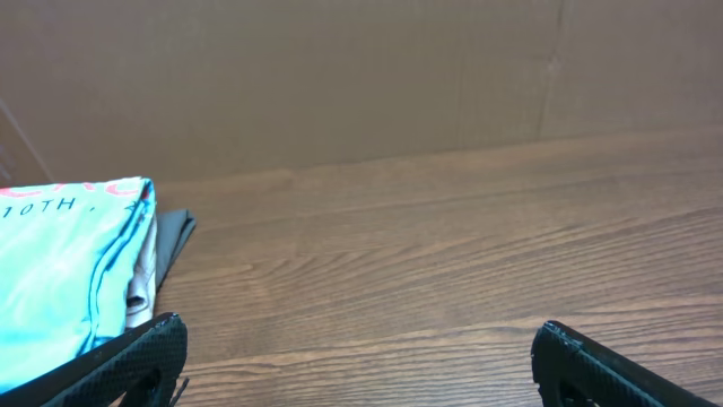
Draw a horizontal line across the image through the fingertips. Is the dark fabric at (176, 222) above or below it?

Above.

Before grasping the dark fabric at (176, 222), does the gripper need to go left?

Yes.

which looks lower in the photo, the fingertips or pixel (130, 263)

The fingertips.

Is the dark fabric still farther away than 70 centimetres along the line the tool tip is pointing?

No.

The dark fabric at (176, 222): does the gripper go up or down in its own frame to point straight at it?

Down.

